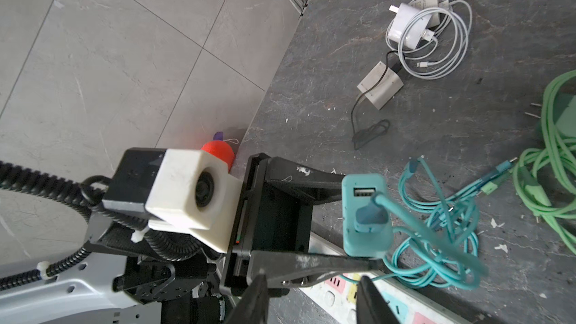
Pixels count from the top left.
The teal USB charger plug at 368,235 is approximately 2.5 cm in width.
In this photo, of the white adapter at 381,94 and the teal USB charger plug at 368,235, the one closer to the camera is the teal USB charger plug.
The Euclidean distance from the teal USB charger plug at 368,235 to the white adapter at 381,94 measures 30.3 cm.
